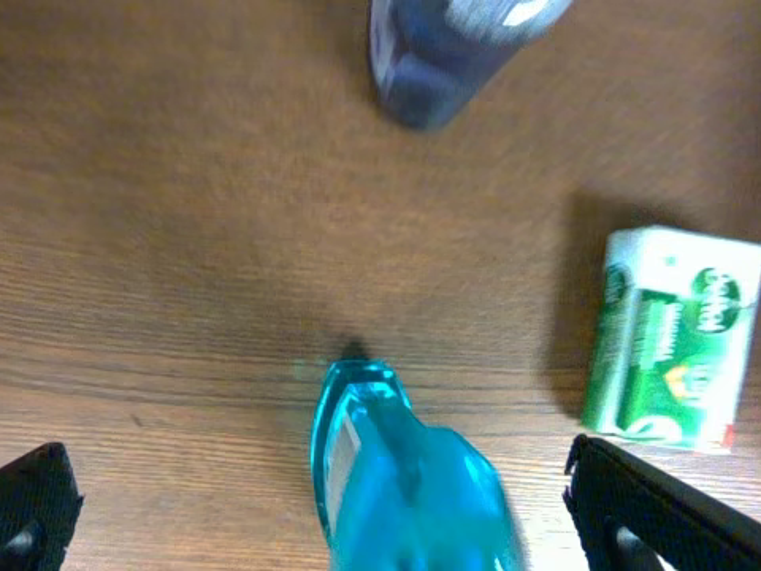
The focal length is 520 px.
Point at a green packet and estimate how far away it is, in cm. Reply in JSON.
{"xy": [684, 276], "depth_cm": 20.4}
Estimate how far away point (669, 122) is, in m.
0.233
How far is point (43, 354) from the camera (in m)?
0.215
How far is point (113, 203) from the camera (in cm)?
21.6
